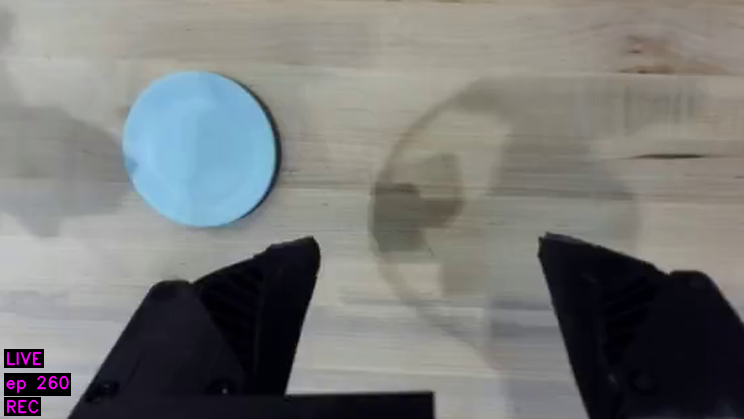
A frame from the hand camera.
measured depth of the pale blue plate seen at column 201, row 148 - 36.3 cm
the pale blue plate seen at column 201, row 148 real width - 12.0 cm
